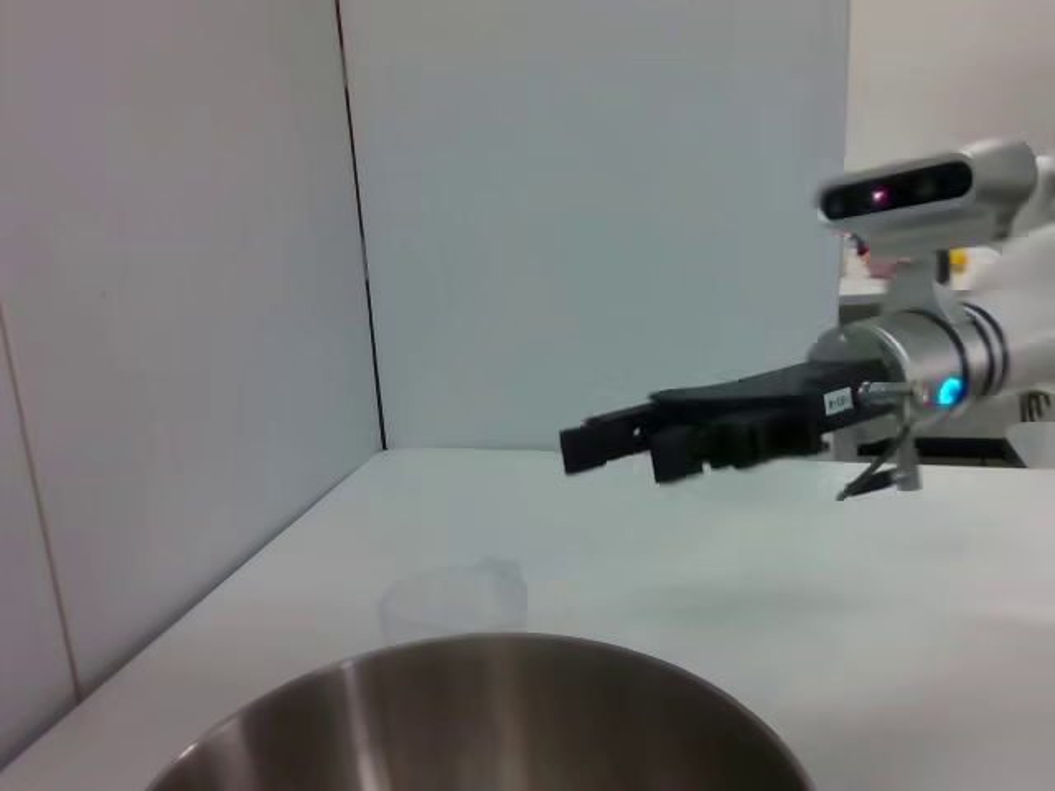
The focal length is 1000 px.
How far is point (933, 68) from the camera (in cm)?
231.7
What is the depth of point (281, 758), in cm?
36.7
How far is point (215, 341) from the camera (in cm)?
66.7
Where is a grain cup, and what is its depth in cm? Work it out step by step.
Location: (454, 589)
Edges: (379, 607), (526, 592)
Apparent size = √((526 - 379)² + (607 - 592)²) = 148 px
True size ≈ 9.3 cm
Distance from the camera = focal length · true size / apparent size = 1000 · 9.3 / 148 = 62.8 cm
